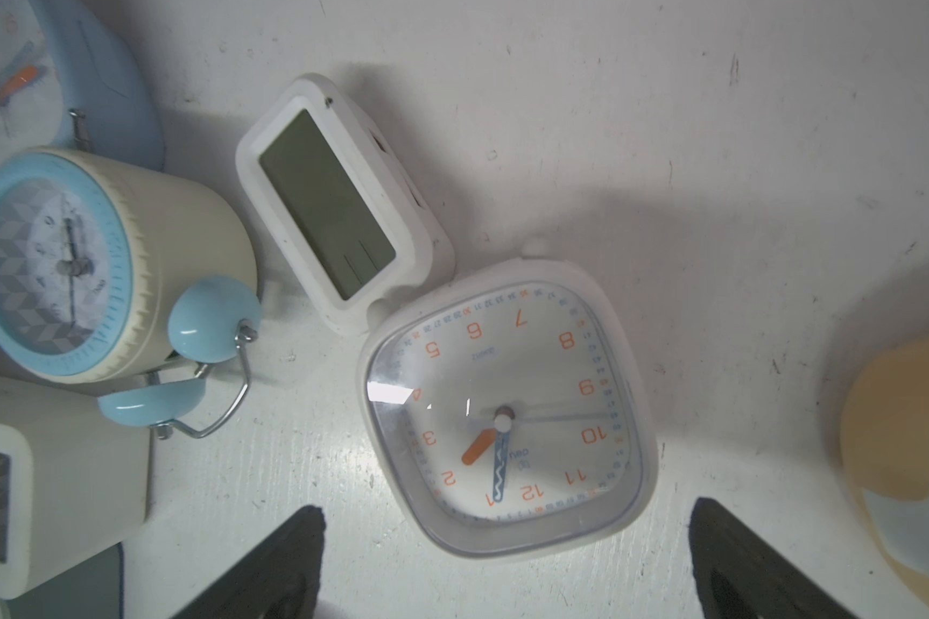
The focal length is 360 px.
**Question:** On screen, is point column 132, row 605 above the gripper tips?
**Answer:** no

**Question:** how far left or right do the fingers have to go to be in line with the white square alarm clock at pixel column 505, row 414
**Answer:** 1.1 centimeters right

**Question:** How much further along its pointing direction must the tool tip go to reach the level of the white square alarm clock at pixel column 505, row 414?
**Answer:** 3.4 centimeters

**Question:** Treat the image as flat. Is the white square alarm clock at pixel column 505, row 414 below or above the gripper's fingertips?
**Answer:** above

